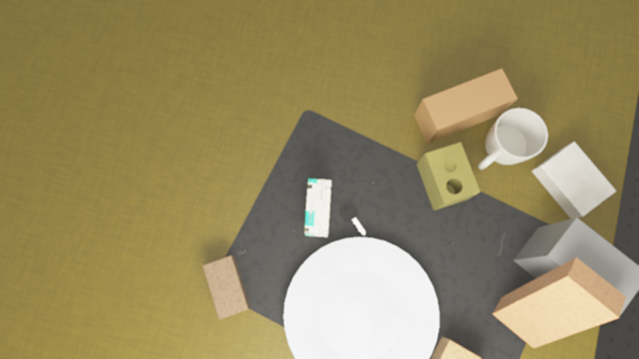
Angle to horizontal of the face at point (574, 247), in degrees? 0
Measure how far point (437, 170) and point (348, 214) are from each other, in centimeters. 14.2
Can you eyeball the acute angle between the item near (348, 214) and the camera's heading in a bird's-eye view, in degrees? 33
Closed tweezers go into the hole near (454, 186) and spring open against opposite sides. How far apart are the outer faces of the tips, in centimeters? 2.2
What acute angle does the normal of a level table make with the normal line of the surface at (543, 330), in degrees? 65
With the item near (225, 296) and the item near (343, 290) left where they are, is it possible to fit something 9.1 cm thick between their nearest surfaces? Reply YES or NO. NO
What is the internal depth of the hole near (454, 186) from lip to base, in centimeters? 4.1
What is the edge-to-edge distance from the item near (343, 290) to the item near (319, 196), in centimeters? 1.2
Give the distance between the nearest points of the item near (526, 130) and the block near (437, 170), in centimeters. 2.2
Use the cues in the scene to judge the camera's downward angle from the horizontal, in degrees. 78
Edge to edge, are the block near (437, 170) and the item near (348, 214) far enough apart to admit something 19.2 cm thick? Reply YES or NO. NO
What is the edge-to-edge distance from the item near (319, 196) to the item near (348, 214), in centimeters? 1.4
